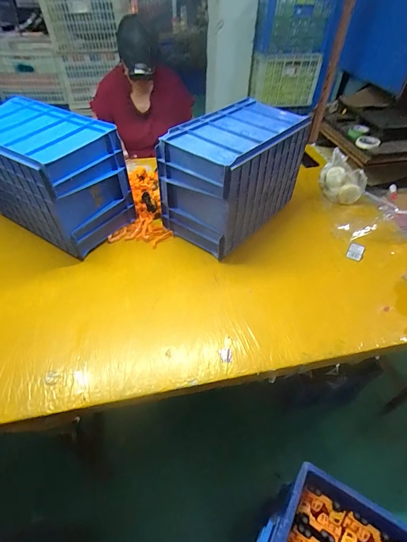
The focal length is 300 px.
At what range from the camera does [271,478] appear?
122.3 cm

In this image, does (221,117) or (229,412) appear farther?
(229,412)

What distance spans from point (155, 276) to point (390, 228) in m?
0.884

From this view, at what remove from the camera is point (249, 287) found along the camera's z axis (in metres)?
0.920

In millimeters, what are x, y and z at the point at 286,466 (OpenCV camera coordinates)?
(344, 814, 1236)

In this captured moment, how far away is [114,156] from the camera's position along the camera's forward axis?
932mm

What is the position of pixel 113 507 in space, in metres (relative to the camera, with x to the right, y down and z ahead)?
(-0.331, 0.872, 1.094)

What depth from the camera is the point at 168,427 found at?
4.060 feet

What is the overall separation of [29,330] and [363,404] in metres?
1.326

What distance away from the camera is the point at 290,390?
1.247 meters

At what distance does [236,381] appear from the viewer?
0.737 meters

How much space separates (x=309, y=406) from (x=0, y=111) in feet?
5.287

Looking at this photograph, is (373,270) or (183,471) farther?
(183,471)

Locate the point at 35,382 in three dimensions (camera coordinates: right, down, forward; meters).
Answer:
(-0.405, 0.267, 0.715)

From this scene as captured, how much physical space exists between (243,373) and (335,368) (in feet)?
2.047

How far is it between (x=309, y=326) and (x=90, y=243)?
75.1 centimetres

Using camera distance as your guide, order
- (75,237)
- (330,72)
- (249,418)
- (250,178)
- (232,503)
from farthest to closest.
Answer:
(330,72), (249,418), (232,503), (75,237), (250,178)

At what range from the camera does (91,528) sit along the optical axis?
41.30 inches

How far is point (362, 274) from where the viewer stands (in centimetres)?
97.2

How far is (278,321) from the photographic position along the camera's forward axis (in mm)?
843

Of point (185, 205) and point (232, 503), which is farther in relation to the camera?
point (232, 503)

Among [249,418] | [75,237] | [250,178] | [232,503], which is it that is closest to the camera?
[250,178]

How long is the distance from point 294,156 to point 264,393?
3.097 ft
